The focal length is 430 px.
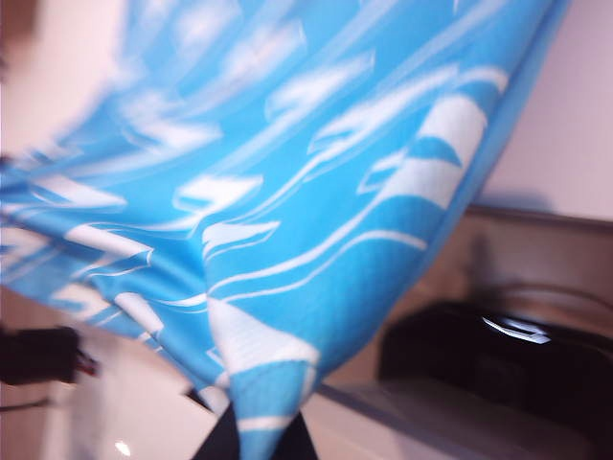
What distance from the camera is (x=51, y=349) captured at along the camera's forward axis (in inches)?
18.80

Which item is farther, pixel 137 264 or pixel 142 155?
pixel 142 155

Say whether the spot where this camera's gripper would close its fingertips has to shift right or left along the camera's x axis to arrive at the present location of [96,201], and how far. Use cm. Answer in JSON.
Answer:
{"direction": "left", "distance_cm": 17.2}

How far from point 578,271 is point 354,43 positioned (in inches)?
7.07

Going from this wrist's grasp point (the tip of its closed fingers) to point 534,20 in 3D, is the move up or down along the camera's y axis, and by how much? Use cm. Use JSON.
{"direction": "up", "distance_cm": 13.2}

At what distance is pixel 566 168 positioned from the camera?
0.199 m

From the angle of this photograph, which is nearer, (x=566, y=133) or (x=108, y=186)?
(x=566, y=133)

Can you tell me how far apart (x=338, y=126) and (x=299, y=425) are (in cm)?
20.4

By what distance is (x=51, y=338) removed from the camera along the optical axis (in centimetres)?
47.9

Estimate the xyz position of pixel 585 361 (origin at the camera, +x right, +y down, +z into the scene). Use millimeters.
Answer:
(120, 58, 191)

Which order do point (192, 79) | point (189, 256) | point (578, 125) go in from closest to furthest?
1. point (578, 125)
2. point (189, 256)
3. point (192, 79)

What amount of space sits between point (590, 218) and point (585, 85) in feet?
0.195

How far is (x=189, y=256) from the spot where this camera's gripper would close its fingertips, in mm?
206

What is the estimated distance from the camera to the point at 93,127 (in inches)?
17.81

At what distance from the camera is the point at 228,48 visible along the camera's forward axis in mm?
356

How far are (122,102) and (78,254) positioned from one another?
0.556 feet

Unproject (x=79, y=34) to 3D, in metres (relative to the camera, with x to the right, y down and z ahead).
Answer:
(-0.314, -0.262, 0.588)

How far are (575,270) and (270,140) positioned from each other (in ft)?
0.637

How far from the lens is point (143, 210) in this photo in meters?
0.339

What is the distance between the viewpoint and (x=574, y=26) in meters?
0.201

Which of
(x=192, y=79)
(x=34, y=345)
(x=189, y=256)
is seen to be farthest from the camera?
(x=34, y=345)

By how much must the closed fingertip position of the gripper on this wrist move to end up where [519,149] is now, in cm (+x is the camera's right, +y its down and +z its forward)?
(11.0, -7.5, 11.8)

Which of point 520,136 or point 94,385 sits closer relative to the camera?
point 520,136

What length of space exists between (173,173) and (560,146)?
0.266 m

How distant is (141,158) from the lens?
37.9 centimetres

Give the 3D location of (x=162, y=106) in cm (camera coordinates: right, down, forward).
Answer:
(-13.5, -11.0, 39.5)

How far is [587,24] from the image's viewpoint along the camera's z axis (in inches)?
7.76
